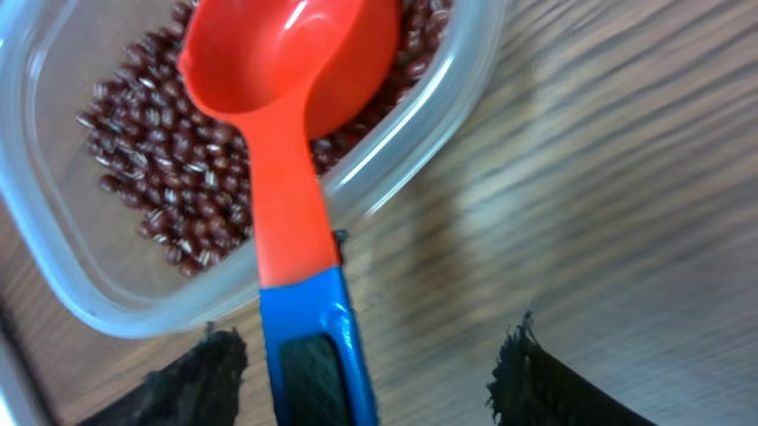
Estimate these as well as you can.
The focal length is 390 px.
How should I move, left or right, to get my gripper in line with the orange scoop?
left
fingertips to the orange scoop, forward component along the tool axis only, in centimetres?
6.7 cm
My camera shows the orange scoop; should I move up or down in this frame to point straight at it?
up
